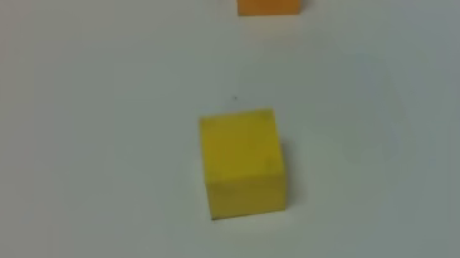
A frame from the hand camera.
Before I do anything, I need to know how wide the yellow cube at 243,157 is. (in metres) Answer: 0.039 m
